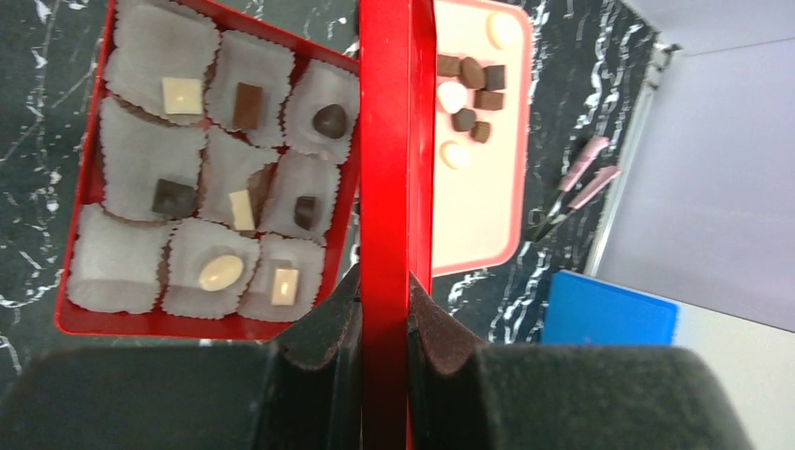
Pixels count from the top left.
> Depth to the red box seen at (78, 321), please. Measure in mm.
About 290 millimetres from the camera.
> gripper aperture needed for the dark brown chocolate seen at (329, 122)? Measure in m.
About 0.032 metres across.
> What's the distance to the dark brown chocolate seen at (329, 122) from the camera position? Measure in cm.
37.0 centimetres from the camera.
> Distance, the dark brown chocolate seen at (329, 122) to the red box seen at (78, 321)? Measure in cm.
roughly 25.0 centimetres
